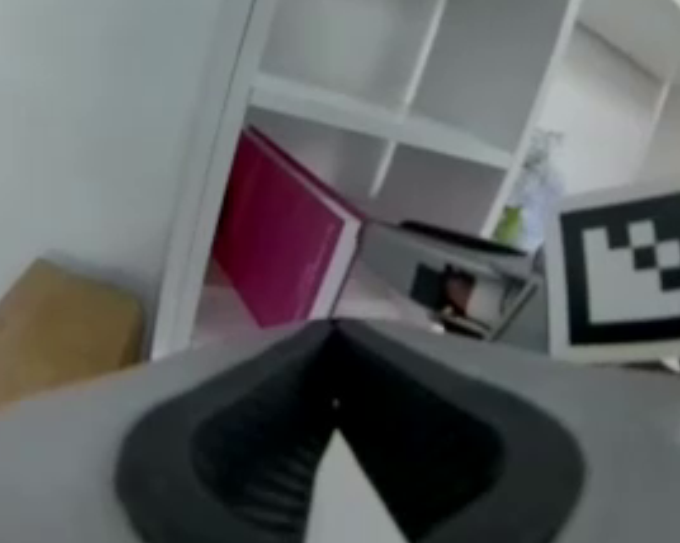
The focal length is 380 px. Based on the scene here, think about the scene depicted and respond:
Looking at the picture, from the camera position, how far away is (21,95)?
14.20 inches

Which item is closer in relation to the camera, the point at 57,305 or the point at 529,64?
the point at 529,64

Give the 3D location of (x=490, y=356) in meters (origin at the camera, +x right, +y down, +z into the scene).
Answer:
(0.036, 0.022, 0.095)

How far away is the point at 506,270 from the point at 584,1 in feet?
1.851

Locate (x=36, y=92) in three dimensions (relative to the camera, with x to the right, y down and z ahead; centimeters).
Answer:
(-39.0, -19.8, 36.5)

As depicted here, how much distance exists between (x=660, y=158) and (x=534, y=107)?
762 mm

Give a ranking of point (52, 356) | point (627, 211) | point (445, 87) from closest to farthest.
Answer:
point (627, 211) → point (52, 356) → point (445, 87)

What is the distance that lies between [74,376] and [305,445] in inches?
16.15

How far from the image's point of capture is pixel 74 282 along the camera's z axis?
0.504 metres

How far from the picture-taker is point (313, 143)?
1.751ft

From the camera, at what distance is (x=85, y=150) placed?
0.428m

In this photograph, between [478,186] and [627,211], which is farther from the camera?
[478,186]

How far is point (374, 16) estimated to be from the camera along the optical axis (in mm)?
440

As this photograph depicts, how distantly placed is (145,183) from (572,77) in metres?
0.773

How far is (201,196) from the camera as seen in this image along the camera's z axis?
27.0cm

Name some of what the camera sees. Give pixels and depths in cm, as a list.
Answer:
- book (285,234): 35.3 cm

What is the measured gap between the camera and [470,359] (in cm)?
9.4

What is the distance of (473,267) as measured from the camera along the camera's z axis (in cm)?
19.2
